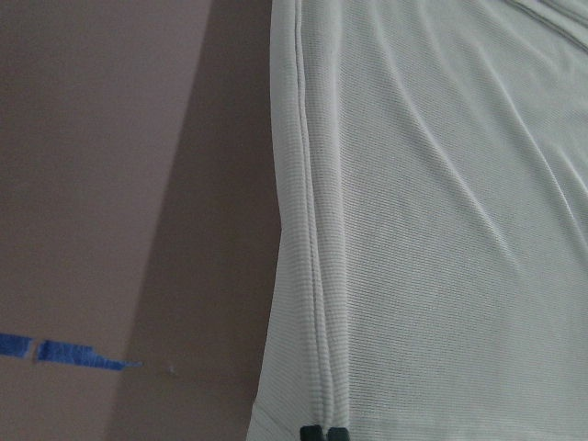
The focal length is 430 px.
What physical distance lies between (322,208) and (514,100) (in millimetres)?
266

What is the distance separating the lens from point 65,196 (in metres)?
0.224

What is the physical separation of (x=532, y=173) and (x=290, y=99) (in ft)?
0.836

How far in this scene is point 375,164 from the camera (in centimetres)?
30.2

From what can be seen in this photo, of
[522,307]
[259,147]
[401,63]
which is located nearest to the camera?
[259,147]

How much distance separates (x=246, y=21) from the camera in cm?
27.4

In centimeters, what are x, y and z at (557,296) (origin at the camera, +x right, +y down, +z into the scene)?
(22.4, 6.3, 36.4)

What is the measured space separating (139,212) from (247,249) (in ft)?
0.216

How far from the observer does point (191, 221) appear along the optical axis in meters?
0.248

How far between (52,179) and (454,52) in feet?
0.995

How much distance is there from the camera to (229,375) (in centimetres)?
24.8

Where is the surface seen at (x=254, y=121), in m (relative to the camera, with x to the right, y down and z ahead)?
(-0.025, -0.064, 0.270)

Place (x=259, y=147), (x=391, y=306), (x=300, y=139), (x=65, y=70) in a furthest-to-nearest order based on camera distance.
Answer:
(x=391, y=306) > (x=259, y=147) > (x=65, y=70) > (x=300, y=139)

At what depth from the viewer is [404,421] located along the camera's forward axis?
29.2 centimetres

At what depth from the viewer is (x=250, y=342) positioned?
0.837 feet

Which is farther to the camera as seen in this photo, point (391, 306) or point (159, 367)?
point (391, 306)

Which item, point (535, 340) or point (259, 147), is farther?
point (535, 340)

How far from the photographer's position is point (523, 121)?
365mm

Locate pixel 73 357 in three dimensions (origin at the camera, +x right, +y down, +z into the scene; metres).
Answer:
(-0.113, 0.069, 0.218)

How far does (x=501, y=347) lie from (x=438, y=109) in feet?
0.629

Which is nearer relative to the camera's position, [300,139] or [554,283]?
[300,139]

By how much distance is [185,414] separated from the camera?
237 mm

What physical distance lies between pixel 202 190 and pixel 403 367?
0.181m
